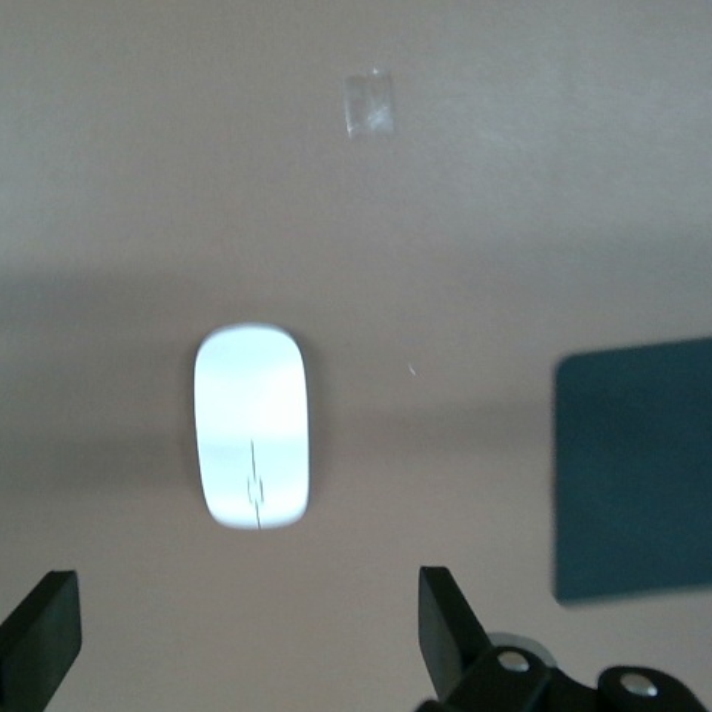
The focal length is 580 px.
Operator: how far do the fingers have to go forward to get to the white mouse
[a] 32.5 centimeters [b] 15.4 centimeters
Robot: [b]
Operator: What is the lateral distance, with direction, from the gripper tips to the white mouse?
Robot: left by 1.0 centimeters
